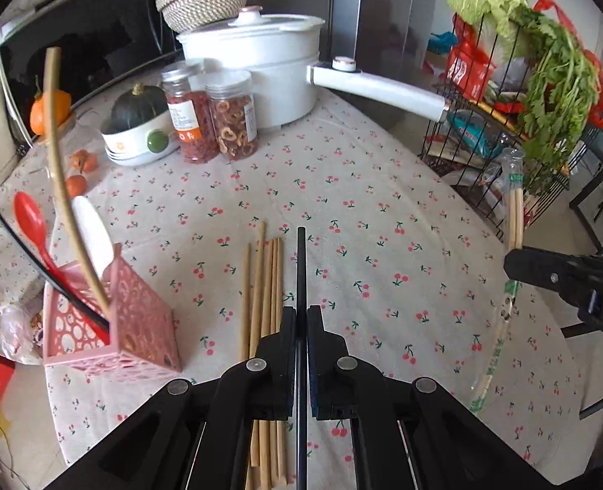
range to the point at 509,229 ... 12 cm
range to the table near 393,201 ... 30 cm
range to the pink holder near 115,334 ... 11 cm
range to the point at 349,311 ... 22 cm
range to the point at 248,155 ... 35 cm
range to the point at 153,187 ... 31 cm
